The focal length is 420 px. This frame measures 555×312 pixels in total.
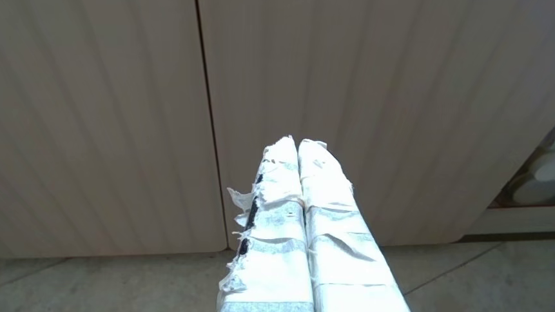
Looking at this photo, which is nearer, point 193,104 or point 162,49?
point 162,49

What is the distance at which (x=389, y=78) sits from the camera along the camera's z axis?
44.9cm

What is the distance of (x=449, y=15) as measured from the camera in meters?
0.39

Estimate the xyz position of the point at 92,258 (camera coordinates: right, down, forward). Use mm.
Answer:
(-363, 200, 795)

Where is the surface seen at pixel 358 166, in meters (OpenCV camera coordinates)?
(0.108, 0.015, 0.571)

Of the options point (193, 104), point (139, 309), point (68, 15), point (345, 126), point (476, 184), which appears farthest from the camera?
point (139, 309)

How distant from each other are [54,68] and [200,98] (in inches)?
5.71

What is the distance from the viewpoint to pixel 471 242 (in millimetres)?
845

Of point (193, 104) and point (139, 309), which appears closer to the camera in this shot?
point (193, 104)

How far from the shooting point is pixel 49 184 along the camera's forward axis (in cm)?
55.6

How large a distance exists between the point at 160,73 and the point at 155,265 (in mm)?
488

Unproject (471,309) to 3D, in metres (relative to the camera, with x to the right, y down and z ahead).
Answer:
(0.352, 0.279, 0.759)

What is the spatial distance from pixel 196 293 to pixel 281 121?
42.7 cm

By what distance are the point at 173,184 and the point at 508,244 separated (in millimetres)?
678

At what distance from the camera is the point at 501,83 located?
1.531 ft

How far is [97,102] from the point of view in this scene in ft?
1.46

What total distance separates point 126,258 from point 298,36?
0.59m

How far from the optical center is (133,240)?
0.70m

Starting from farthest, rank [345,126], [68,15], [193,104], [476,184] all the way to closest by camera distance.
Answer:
[476,184] > [345,126] > [193,104] > [68,15]

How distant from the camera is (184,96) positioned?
1.462 feet

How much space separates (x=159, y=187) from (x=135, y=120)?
135 millimetres

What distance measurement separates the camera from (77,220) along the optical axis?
637mm

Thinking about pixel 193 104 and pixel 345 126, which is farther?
pixel 345 126
